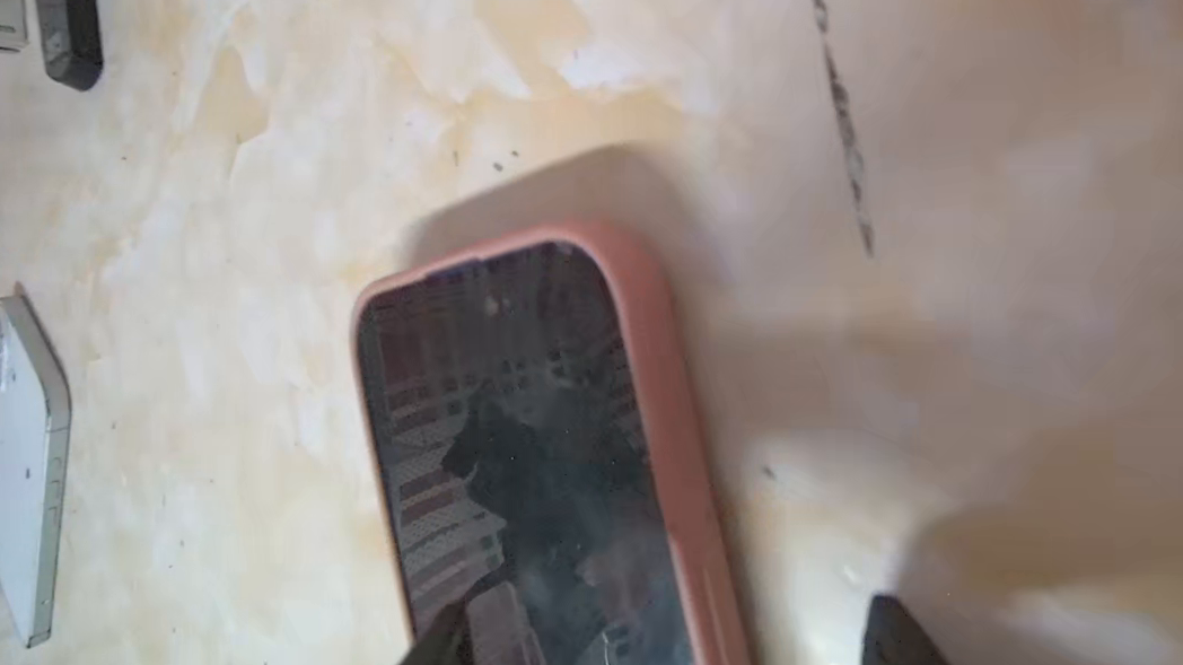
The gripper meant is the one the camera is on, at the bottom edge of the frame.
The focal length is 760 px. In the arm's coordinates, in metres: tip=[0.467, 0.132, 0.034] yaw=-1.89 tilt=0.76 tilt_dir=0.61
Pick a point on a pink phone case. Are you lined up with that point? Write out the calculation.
Pink phone case: pixel (558, 557)
Going straight down, the gripper lands at: (720, 599)
Offset right in the picture ≈ -0.028 m
Offset up in the picture ≈ 0.000 m
Picture right, in the arm's axes = (cos(yaw), sin(yaw)) = (cos(-1.89), sin(-1.89)) = (-0.314, -0.949)
Picture up, in the arm's axes = (-sin(yaw), cos(yaw)) = (0.949, -0.314)
Move = offset right × picture right + offset up × picture up = -0.028 × (-0.314, -0.949) + 0.000 × (0.949, -0.314) = (0.009, 0.027) m
Target = tip + move = (0.467, 0.132) + (0.009, 0.027) = (0.476, 0.159) m
Length of the move = √(0.009² + 0.027²) = 0.028 m
Lined up (within 0.02 m)? 0.028 ≥ 0.02, so no
